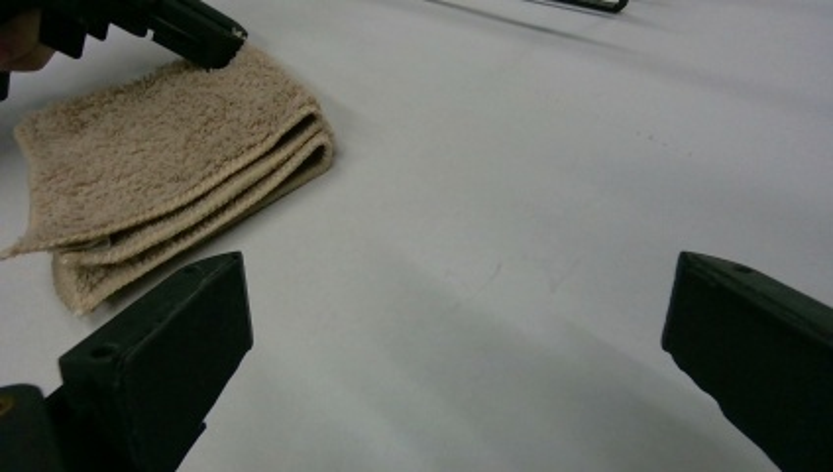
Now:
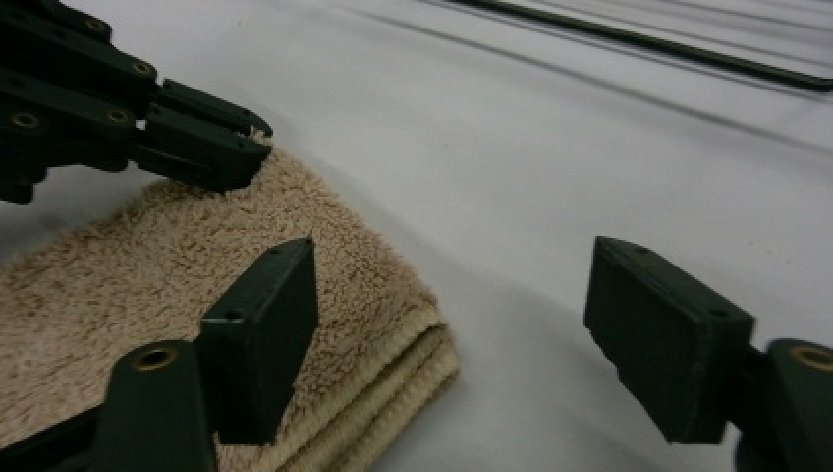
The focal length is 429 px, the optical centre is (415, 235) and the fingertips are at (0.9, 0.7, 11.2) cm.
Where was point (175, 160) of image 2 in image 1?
[176, 31]
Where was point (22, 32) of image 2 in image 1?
out of view
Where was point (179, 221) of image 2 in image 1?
[177, 84]
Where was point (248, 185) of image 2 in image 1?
[226, 66]
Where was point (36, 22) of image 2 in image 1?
out of view
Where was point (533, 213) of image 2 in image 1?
[408, 82]
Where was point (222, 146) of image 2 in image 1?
[209, 31]
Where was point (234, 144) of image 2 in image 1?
[217, 29]
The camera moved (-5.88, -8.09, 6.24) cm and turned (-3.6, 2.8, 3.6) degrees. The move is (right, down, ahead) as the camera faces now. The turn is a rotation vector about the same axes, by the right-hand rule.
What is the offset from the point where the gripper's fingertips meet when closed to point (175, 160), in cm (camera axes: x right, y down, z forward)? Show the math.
Match in image 1: (176, 31)
Lens distortion: small
Corrected for the turn = (176, 31) rotated by (3.6, -2.8, -3.6) degrees = (125, 7)
Shift in y = 7 - 160 = -153 px
Pixels from centre = 7 - 235 = -228 px
Depth = (focal length * move down - pixels from centre * move ahead) / shift = (429 * (-8.09) - (-228) * 6.24) / (-153) = (-3470.61 - (-1422.72)) / (-153) = -2047.89 / (-153) = 13.4 cm
Right of the camera = (x - centre x) * depth / focal length = (175 - 415) * 13.4 / 429 = -7.5 cm
Down from the camera = (y - centre y) * depth / focal length = (160 - 235) * 13.4 / 429 = -2.3 cm
Offset = (right, down, depth) - fingertips = (-7.5, -2.3, 13.4) - (0.9, 0.7, 11.2) = (-8.4, -3.0, 2.2) cm
Between the fingers? no
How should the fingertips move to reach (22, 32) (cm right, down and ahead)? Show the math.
Match in image 1: out of view, so can't triangulate
Depth ~ 12.5 cm
Right of the camera = (x - centre x) * depth / focal length = (22 - 415) * 12.5 / 429 = -11.5 cm
Down from the camera = (y - centre y) * depth / focal length = (32 - 235) * 12.5 / 429 = -5.9 cm
Offset = (right, down, depth) - fingertips = (-11.5, -5.9, 12.5) - (0.9, 0.7, 11.2) = (-12.4, -6.6, 1.3) cm
Between the fingers? no
